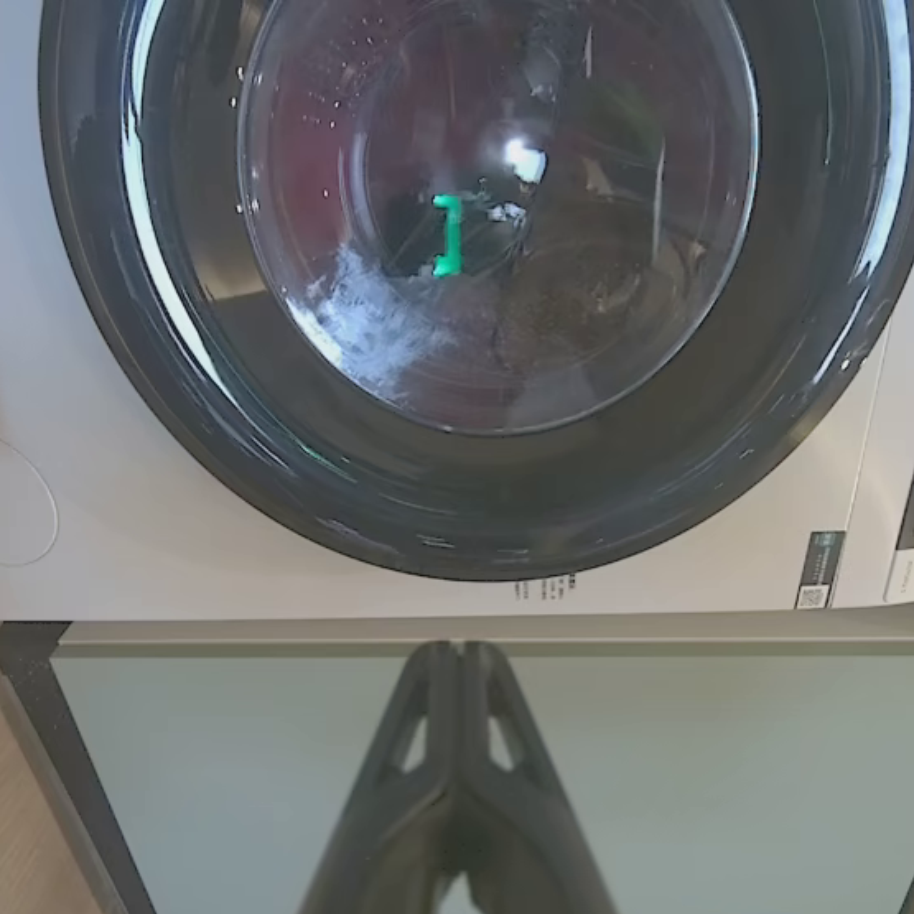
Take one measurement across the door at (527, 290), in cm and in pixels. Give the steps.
Actual span ≈ 48.2 cm
Opposite edges: (81, 290), (901, 290)
Apparent span = 901 - 81 = 820 px
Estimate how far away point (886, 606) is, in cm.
63.7
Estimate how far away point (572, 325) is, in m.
0.517
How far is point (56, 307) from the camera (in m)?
0.524
